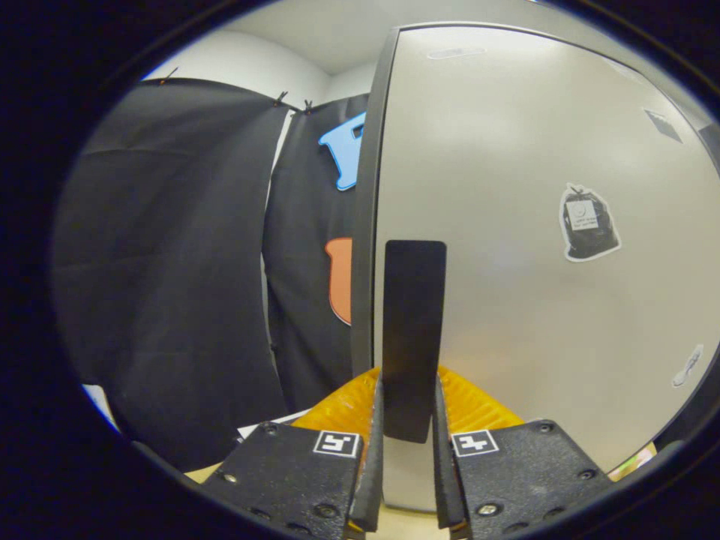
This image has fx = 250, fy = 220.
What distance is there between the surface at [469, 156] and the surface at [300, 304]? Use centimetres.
77.7 cm
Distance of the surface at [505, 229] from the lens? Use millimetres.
127 mm
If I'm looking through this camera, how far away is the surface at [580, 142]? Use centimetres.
9.8 cm
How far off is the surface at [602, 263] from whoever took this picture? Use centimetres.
9.4 cm
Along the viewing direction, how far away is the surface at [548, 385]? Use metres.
0.106 m
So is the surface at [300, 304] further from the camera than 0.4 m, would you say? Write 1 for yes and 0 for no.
1
